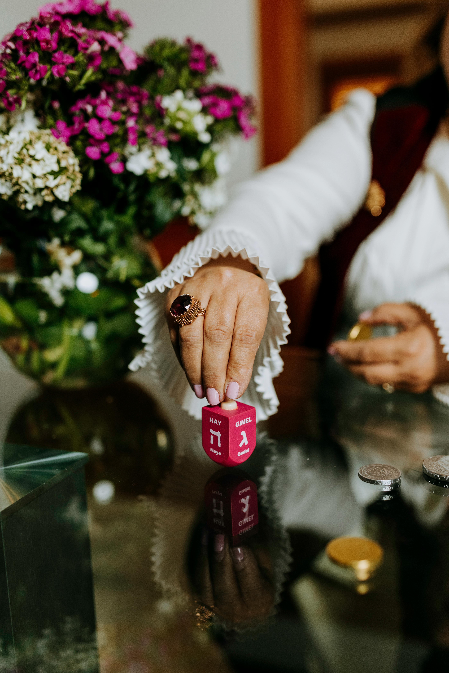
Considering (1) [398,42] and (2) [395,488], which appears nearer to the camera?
(2) [395,488]

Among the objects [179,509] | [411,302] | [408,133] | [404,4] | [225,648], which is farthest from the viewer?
[404,4]

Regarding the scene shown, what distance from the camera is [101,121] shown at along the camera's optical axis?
0.46 meters

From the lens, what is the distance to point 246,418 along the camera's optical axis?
385mm

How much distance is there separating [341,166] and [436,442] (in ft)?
1.74

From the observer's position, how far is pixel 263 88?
139 centimetres

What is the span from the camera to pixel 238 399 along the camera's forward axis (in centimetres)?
47

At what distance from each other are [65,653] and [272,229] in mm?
533

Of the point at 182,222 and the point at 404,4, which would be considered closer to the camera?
the point at 182,222

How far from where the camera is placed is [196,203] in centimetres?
65

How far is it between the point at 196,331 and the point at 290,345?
974mm

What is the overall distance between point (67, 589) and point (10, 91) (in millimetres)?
410

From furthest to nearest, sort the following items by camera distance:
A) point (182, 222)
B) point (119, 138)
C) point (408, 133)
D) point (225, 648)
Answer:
point (182, 222) → point (408, 133) → point (119, 138) → point (225, 648)

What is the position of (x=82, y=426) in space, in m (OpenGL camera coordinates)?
(-0.16, -0.10, -0.54)

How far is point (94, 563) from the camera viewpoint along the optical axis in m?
0.32

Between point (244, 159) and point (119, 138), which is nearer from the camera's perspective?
point (119, 138)

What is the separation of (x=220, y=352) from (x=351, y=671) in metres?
0.21

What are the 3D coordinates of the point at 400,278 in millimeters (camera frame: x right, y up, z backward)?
(281, 93, -773)

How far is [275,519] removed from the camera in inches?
14.0

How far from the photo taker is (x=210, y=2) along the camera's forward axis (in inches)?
51.1

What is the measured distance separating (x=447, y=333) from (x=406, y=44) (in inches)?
149

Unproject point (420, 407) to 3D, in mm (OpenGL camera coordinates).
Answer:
(238, -86, -586)

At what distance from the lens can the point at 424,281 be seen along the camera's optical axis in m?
0.75
